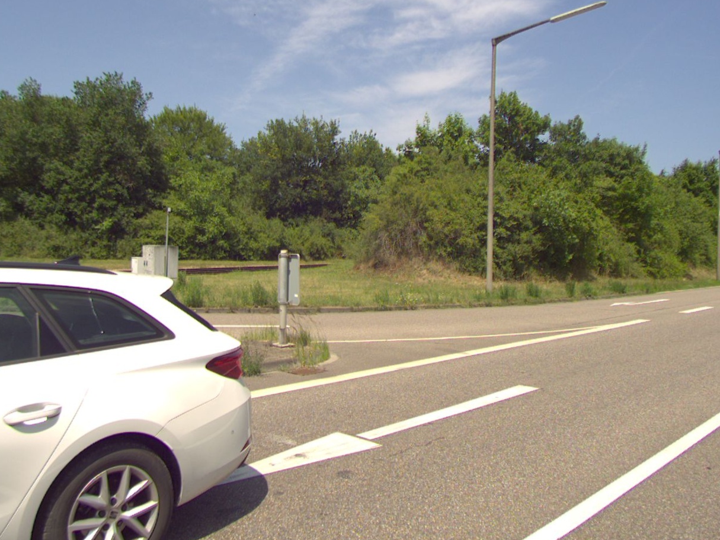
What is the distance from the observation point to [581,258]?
30.9 meters

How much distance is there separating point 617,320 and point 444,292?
6283 millimetres

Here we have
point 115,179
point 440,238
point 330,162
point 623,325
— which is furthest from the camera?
point 330,162

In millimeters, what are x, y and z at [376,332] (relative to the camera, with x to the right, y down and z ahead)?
(288, 1181, 11701)

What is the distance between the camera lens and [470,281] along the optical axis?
84.4ft

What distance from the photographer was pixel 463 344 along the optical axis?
34.1 feet

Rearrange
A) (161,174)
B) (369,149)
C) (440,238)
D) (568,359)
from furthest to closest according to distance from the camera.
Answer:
(369,149)
(161,174)
(440,238)
(568,359)

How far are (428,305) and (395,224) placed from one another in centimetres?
1076

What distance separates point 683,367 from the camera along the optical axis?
8.70 meters

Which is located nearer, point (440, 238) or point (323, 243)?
point (440, 238)

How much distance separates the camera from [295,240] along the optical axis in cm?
4753

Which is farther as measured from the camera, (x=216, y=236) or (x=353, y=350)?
(x=216, y=236)

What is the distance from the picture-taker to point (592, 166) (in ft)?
107

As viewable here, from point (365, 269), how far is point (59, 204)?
23161 mm

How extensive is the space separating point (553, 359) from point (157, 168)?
40.1 metres

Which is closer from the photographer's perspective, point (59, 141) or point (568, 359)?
point (568, 359)

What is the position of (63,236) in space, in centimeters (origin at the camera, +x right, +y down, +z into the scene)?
(-2008, -214, 3783)

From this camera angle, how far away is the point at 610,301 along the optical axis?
2134 centimetres

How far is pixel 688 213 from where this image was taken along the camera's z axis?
145 ft

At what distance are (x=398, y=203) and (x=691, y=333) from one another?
59.5 ft

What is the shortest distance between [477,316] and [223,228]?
30.8m

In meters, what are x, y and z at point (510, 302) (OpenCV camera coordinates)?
(4.79, 0.99, 19.76)

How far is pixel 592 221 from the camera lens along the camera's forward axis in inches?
1158
